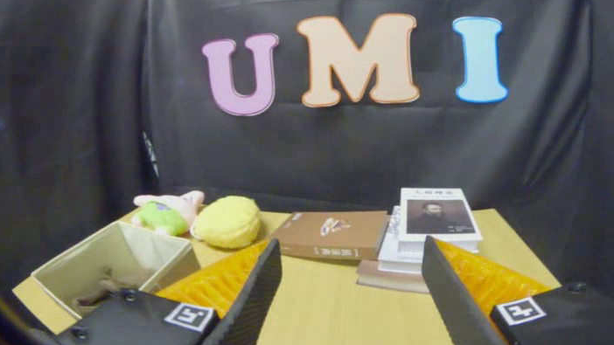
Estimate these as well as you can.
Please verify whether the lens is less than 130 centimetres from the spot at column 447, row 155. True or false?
true
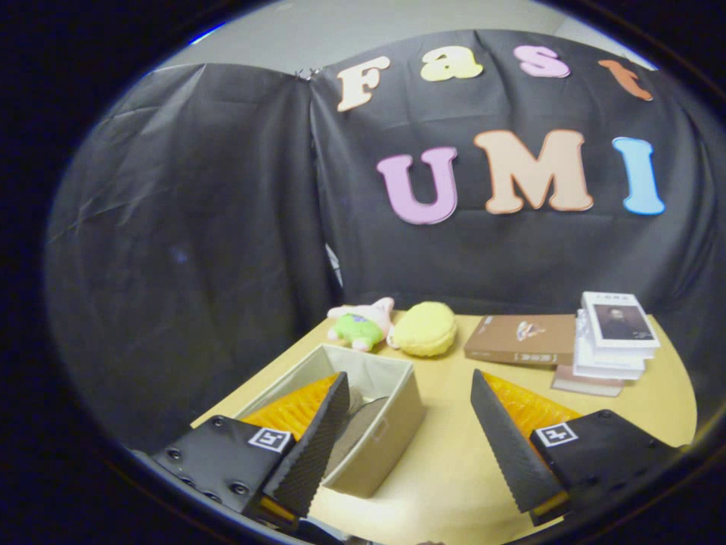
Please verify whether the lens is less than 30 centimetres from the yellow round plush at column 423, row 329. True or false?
false
